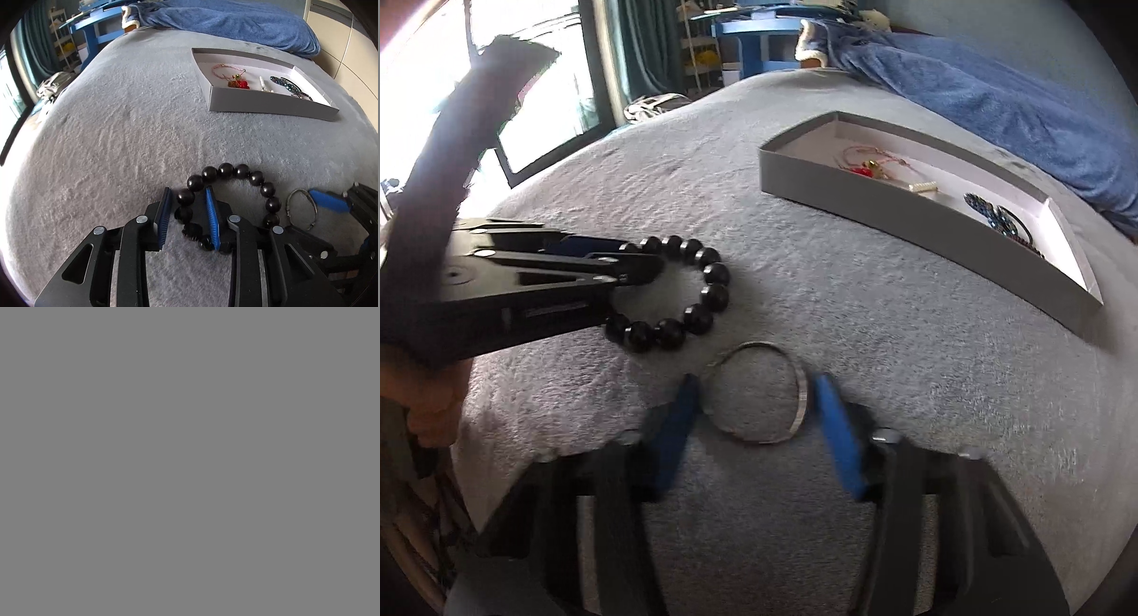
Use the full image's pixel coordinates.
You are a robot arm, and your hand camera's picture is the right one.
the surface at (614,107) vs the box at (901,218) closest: The box at (901,218)
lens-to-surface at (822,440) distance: 10.2 cm
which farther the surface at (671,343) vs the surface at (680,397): The surface at (671,343)
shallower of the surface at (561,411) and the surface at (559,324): The surface at (559,324)
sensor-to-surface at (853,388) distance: 11.5 cm
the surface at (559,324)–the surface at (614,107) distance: 212.7 cm
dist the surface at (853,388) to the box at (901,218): 11.7 cm
